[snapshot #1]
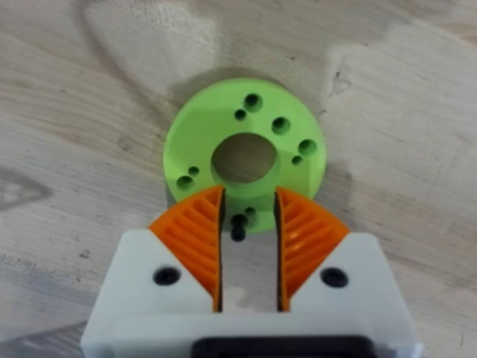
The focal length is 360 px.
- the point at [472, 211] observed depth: 24 centimeters
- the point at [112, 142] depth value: 21 centimeters
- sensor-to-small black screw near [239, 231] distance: 21 centimeters
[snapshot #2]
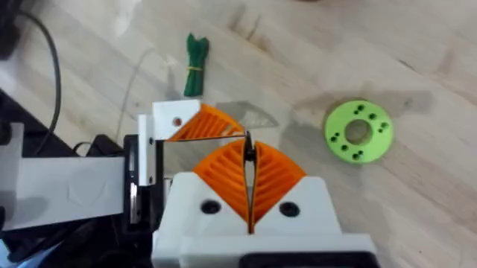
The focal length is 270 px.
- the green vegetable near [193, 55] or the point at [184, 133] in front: The point at [184, 133]
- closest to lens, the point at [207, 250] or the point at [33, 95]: The point at [207, 250]
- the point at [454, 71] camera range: 36 centimeters
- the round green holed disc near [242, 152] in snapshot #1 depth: 22 centimeters
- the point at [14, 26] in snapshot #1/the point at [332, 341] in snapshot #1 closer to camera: The point at [332, 341] in snapshot #1
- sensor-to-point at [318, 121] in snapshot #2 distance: 41 centimeters
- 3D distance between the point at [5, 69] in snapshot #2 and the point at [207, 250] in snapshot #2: 70 centimeters
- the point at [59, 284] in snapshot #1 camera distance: 25 centimeters
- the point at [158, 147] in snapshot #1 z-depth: 21 centimeters
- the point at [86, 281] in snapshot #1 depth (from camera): 25 centimeters
